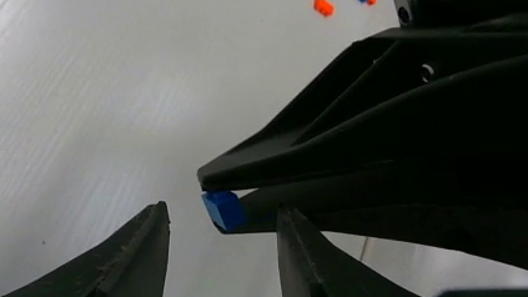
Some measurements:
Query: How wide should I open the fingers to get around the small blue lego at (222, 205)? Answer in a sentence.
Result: The small blue lego at (222, 205) measures 0.011m across.
